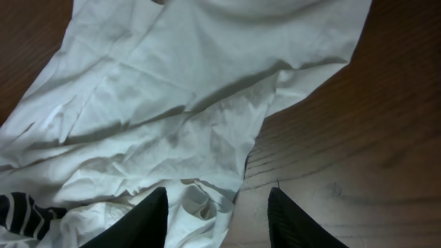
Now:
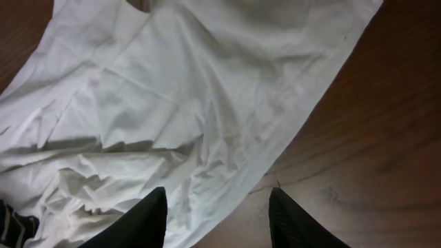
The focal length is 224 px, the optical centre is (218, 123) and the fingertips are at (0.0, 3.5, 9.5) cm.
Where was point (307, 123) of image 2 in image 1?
[313, 120]
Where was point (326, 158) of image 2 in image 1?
[331, 153]
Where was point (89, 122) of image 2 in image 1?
[107, 116]
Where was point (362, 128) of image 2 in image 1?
[366, 125]
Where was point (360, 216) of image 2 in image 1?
[363, 211]
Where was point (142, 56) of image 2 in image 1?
[157, 47]
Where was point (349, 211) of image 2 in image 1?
[353, 205]
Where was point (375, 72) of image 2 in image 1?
[377, 72]
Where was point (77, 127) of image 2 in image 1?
[96, 122]
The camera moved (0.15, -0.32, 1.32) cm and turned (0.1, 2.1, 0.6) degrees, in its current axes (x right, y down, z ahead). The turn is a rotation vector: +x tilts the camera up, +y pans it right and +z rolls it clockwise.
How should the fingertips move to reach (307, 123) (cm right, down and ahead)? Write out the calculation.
Match in image 1: (313, 120)
Lens distortion: small
Corrected for the turn = (313, 120) rotated by (-0.1, -2.1, -0.6) degrees = (303, 119)
Shift in x = 303 - 307 = -4 px, too small to triangulate
Depth ~ 19.9 cm
Right of the camera = (x - centre x) * depth / focal length = (307 - 218) * 19.9 / 224 = 7.9 cm
Down from the camera = (y - centre y) * depth / focal length = (123 - 123) * 19.9 / 224 = 0.0 cm
Offset = (right, down, depth) - fingertips = (7.9, 0.0, 19.9) - (0.0, 3.5, 9.5) = (7.9, -3.5, 10.4) cm
Between the fingers? no
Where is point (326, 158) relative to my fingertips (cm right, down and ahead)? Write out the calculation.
Match in image 1: (331, 153)
Lens distortion: small
Corrected for the turn = (331, 153) rotated by (-0.1, -2.1, -0.6) degrees = (321, 152)
Shift in y = 152 - 158 = -6 px, too small to triangulate
Depth ~ 20.3 cm
Right of the camera = (x - centre x) * depth / focal length = (326 - 218) * 20.3 / 224 = 9.8 cm
Down from the camera = (y - centre y) * depth / focal length = (158 - 123) * 20.3 / 224 = 3.2 cm
Offset = (right, down, depth) - fingertips = (9.8, 3.2, 20.3) - (0.0, 3.5, 9.5) = (9.8, -0.3, 10.8) cm
Between the fingers? no
